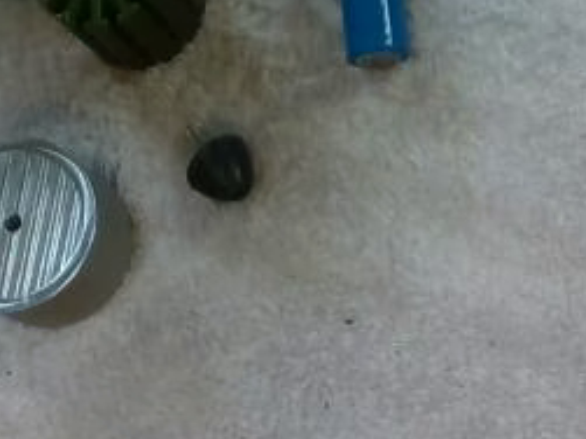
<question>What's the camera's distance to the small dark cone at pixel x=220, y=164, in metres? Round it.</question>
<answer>0.40 m.</answer>
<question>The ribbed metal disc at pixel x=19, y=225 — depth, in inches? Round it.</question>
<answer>15 in.</answer>
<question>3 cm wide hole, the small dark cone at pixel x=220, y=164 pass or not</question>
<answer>Yes.</answer>
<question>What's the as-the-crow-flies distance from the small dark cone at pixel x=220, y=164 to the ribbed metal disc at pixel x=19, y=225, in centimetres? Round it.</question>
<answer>6 cm.</answer>
